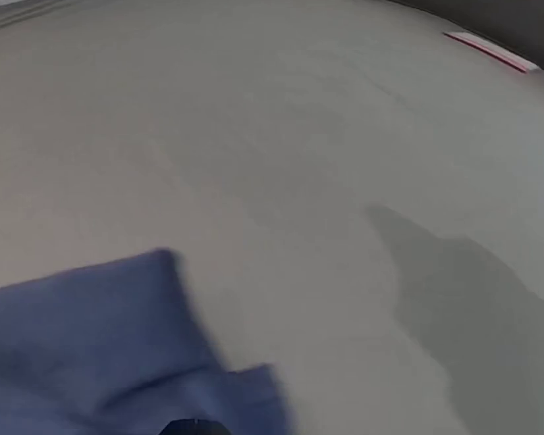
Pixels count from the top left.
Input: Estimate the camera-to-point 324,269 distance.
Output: 0.203 m.
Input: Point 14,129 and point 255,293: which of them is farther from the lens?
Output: Point 14,129.
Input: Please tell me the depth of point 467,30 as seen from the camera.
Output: 0.895 m.
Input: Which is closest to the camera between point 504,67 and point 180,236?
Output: Point 180,236.
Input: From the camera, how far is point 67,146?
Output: 0.270 m.
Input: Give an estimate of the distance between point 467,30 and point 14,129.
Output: 1.090 m.
